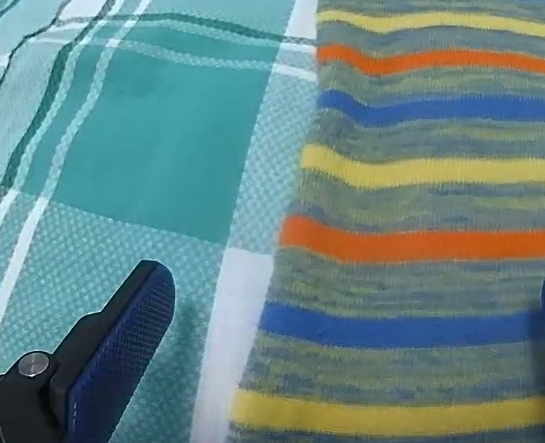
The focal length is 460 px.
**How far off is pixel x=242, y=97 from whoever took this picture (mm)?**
175

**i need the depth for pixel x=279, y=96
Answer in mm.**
173

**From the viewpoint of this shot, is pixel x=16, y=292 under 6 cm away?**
Nope.

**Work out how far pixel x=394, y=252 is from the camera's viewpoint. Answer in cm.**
13.9

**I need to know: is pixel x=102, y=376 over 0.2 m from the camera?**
Nope.

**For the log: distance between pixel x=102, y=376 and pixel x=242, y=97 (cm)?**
12.2

